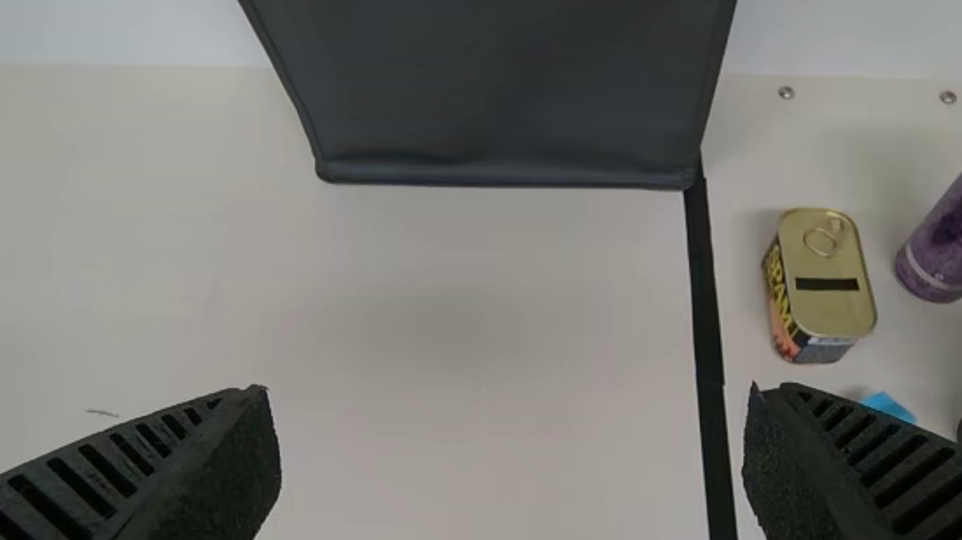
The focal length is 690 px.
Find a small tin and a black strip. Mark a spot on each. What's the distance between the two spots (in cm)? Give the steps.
Small tin: at (814, 266), depth ≈ 46.2 cm
Black strip: at (705, 301), depth ≈ 50.3 cm
Offset in the image plane ≈ 6.8 cm
Depth offset = 50.3 - 46.2 = 4.1 cm
Total distance = sqrt(offset in the image plane^2 + depth offset^2) = sqrt(6.8^2 + 4.1^2) = 7.9 cm
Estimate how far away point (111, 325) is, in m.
0.486
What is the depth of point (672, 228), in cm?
52.9
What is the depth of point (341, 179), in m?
0.536
